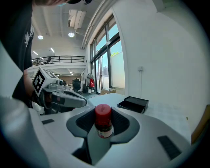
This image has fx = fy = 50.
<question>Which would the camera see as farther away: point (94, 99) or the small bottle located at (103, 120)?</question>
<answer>point (94, 99)</answer>
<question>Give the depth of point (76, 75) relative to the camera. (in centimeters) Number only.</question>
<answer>519.9</answer>
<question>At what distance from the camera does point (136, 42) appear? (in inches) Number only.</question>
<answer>28.7</answer>
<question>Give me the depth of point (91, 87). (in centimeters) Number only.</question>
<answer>315.9</answer>
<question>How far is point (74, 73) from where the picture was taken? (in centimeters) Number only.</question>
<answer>493.5</answer>
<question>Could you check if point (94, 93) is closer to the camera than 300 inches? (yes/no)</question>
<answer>Yes</answer>
